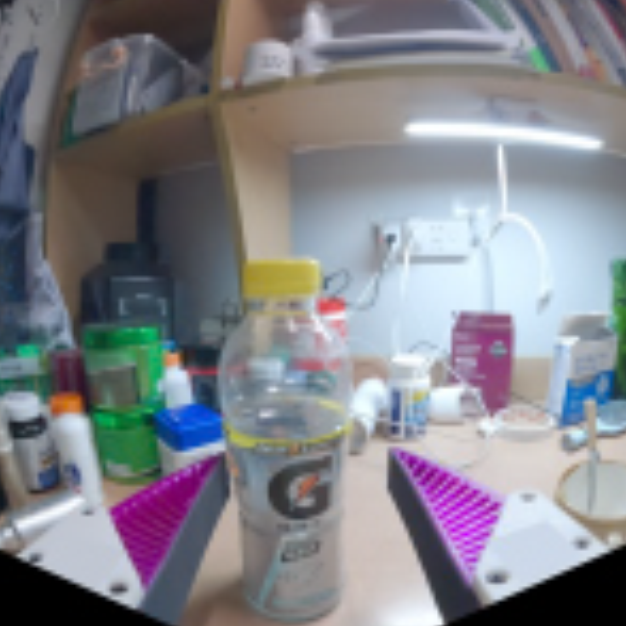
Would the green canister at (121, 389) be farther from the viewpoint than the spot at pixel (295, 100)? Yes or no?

no

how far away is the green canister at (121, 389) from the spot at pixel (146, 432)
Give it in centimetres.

Roughly 5.5 cm.

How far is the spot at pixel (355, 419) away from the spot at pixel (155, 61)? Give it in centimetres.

Roughly 63.7 cm.

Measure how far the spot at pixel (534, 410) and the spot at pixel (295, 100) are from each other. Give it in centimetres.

Approximately 59.4 cm.

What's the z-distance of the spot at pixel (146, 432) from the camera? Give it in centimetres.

It's roughly 35.7 cm from the lens.

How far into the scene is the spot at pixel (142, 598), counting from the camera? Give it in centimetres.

5.3 cm from the camera.

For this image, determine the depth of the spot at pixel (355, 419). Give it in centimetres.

It's roughly 45.1 cm from the lens.

